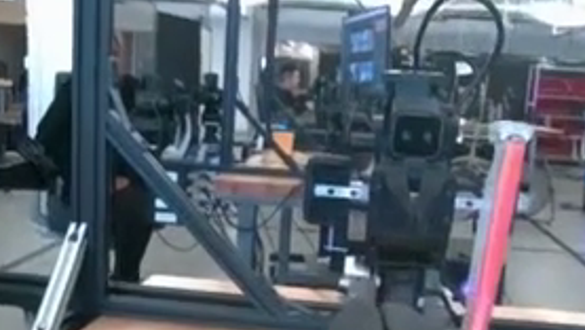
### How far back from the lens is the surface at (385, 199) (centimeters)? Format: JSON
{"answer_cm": 59.9}

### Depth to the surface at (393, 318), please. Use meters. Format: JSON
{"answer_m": 0.094}

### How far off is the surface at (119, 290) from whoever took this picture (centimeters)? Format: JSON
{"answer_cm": 80.0}

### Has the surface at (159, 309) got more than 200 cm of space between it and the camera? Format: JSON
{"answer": false}

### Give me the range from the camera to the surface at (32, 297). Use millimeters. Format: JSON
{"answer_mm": 807}

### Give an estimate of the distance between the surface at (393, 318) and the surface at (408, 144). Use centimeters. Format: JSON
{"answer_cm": 52.7}

